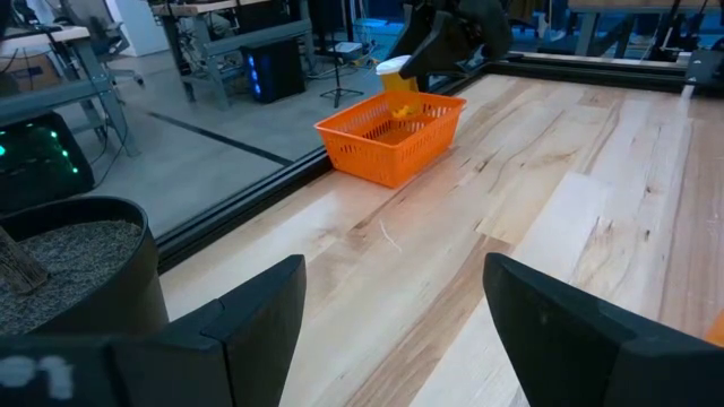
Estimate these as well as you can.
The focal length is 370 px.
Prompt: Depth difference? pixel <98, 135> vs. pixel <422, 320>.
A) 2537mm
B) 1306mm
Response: A

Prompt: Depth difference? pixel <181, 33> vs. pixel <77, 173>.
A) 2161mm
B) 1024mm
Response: B

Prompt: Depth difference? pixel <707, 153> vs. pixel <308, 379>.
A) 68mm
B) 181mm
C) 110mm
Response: B

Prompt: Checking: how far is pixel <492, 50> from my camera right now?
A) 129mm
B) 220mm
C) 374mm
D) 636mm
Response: C

